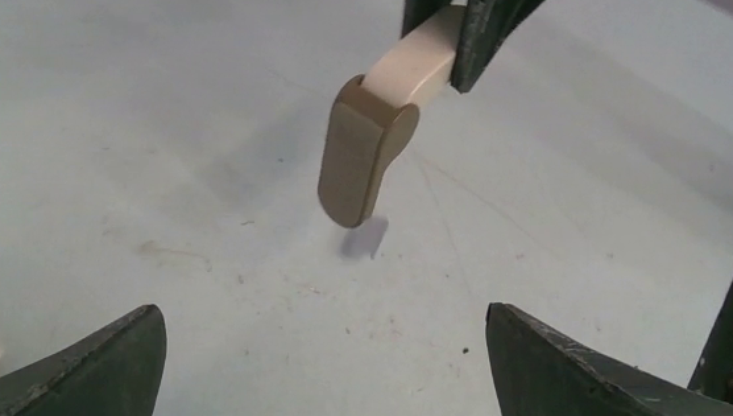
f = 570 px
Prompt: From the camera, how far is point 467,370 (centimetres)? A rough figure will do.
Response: Roughly 29 centimetres.

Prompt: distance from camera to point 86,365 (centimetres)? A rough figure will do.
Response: Roughly 10 centimetres.

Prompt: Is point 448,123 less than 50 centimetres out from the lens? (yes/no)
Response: Yes.

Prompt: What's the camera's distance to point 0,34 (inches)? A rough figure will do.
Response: Roughly 15 inches.

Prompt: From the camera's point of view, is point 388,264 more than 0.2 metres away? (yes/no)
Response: Yes.

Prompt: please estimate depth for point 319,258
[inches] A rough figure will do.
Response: Roughly 12 inches.

